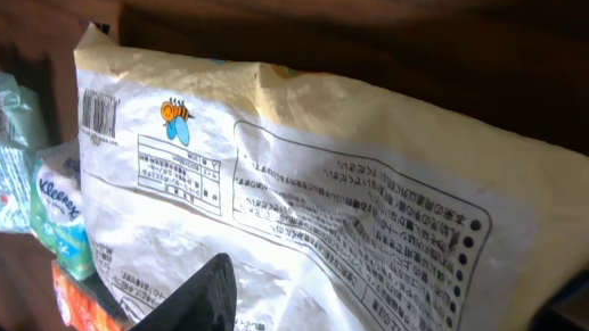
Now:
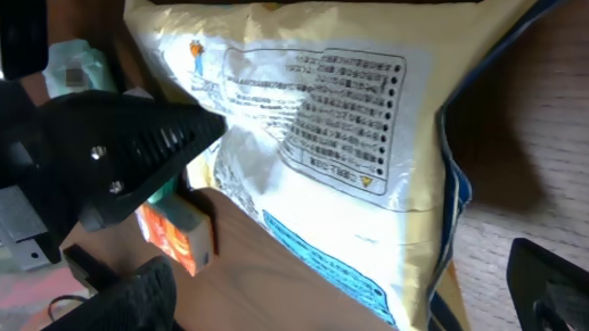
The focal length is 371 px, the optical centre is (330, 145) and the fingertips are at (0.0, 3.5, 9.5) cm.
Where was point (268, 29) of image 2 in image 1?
[287, 108]
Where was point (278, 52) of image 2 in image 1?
[309, 150]
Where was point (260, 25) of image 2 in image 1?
[274, 100]
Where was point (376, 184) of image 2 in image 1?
out of view
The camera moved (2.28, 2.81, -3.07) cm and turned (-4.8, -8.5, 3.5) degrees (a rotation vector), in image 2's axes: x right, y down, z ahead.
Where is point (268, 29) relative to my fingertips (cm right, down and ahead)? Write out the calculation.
In image 1: (287, 108)
Lens distortion: small
Without the rotation = (287, 108) rotated by (4.8, 8.5, -3.5) degrees = (339, 78)
Shift in x = 339 - 268 = 71 px
Pixels from centre = 339 - 330 = 9 px
Depth = (focal length * move right - pixels from centre * move ahead) / shift = (371 * 2.28 - 9 * (-3.07)) / 71 = (845.88 - (-27.63)) / 71 = 873.51 / 71 = 12.3 cm
Right of the camera = (x - centre x) * depth / focal length = (268 - 330) * 12.3 / 371 = -2.1 cm
Down from the camera = (y - centre y) * depth / focal length = (29 - 145) * 12.3 / 371 = -3.8 cm
Offset = (right, down, depth) - fingertips = (-2.1, -3.8, 12.3) - (0.0, 3.5, 9.5) = (-2.1, -7.3, 2.8) cm
Would closing now pinch that exact spot? no
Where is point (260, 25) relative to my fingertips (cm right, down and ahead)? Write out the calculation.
In image 1: (274, 100)
Lens distortion: small
Without the rotation = (274, 100) rotated by (4.8, 8.5, -3.5) degrees = (325, 71)
Shift in x = 325 - 260 = 65 px
Pixels from centre = 325 - 330 = -5 px
Depth = (focal length * move right - pixels from centre * move ahead) / shift = (371 * 2.28 - (-5) * (-3.07)) / 65 = (845.88 - 15.35) / 65 = 830.53 / 65 = 12.8 cm
Right of the camera = (x - centre x) * depth / focal length = (260 - 330) * 12.8 / 371 = -2.4 cm
Down from the camera = (y - centre y) * depth / focal length = (25 - 145) * 12.8 / 371 = -4.1 cm
Offset = (right, down, depth) - fingertips = (-2.4, -4.1, 12.8) - (0.0, 3.5, 9.5) = (-2.4, -7.6, 3.3) cm
Would closing now pinch that exact spot? no
